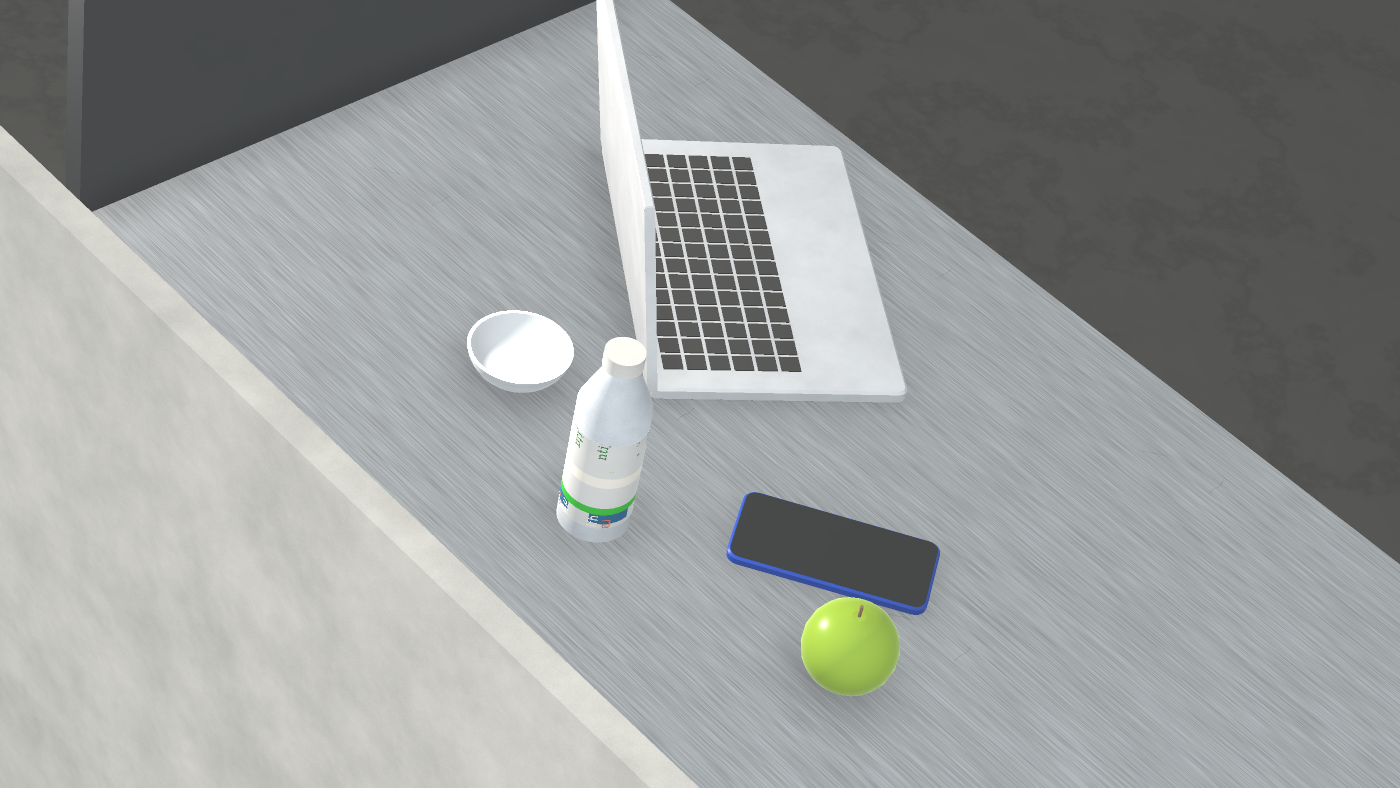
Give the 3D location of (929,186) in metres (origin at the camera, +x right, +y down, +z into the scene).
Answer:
(0.289, -0.261, 3.679)

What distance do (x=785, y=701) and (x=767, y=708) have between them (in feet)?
0.051

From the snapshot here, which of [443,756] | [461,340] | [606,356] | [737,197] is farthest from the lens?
[737,197]

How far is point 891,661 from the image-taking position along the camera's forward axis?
2.056m

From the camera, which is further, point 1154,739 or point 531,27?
point 531,27

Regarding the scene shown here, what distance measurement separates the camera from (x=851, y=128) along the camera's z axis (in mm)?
3740

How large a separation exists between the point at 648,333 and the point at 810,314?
0.188m

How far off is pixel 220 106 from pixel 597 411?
1.608 feet

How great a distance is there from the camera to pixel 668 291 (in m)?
2.351

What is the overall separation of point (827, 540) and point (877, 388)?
0.175 m

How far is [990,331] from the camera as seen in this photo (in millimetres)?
2398

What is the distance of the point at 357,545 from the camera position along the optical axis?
155.8 centimetres

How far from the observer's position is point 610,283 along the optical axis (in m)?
2.365

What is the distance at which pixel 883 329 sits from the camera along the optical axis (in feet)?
7.743

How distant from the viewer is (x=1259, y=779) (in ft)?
6.861

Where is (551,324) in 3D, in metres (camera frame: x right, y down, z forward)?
(-0.116, -0.054, 2.277)

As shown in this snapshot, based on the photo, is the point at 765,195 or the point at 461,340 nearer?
the point at 461,340
